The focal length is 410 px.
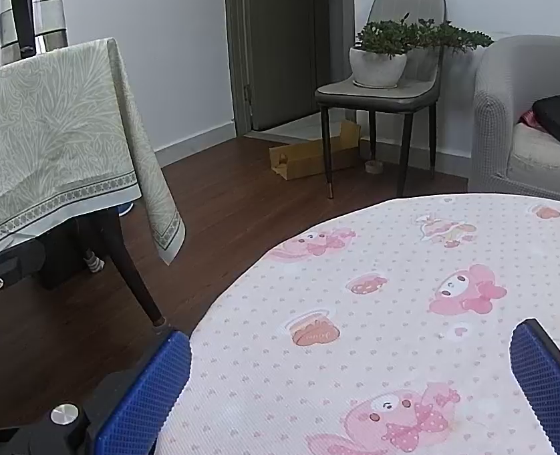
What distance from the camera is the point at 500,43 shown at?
1.12m

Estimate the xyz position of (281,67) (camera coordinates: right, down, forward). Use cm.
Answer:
(-1.2, -104.8, 257.1)

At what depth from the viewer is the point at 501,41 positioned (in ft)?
3.70

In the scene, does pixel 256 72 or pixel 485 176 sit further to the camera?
pixel 256 72

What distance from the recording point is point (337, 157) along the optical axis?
1833 mm

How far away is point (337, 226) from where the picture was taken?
38.2cm

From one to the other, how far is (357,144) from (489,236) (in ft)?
5.22

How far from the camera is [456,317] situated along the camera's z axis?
25.7 centimetres

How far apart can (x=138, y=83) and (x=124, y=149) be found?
4.882 ft

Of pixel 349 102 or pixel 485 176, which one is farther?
pixel 349 102

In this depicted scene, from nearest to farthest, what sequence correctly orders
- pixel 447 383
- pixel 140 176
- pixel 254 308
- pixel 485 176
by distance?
pixel 447 383 → pixel 254 308 → pixel 140 176 → pixel 485 176

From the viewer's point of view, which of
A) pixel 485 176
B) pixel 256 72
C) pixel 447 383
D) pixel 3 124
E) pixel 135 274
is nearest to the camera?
pixel 447 383

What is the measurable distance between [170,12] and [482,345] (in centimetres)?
220.1

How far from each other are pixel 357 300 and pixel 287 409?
0.342 feet

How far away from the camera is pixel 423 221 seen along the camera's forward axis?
37.4 cm

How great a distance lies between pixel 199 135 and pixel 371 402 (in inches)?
89.75

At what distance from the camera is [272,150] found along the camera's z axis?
6.411 ft

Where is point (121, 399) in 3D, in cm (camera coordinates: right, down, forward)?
(-3.7, 3.8, 8.2)

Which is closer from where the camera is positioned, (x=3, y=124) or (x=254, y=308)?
(x=254, y=308)

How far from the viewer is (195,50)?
6.974ft

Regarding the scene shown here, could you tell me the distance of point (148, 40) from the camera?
74.50 inches

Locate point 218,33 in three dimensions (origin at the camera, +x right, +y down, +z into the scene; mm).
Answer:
(-391, -1116, 2198)

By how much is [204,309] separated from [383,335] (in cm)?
91.1
